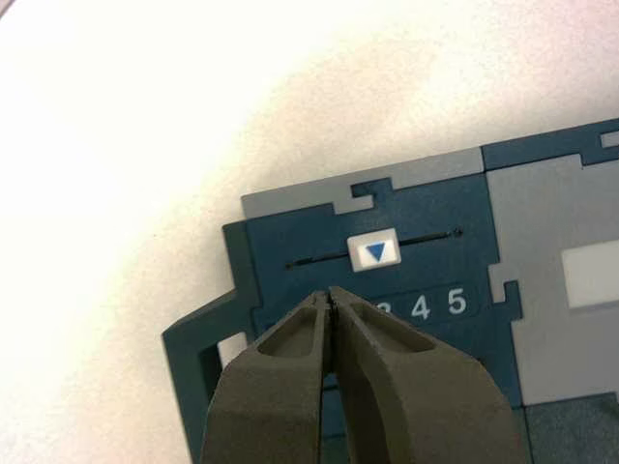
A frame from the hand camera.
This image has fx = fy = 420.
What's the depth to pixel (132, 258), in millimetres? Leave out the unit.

214

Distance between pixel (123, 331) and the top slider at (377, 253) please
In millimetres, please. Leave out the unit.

142

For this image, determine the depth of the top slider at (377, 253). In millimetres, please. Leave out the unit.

169

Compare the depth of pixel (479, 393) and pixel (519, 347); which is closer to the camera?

pixel (479, 393)

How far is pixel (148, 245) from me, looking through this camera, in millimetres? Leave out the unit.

213

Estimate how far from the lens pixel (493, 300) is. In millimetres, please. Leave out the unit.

172

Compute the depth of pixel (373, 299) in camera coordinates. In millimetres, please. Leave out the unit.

174

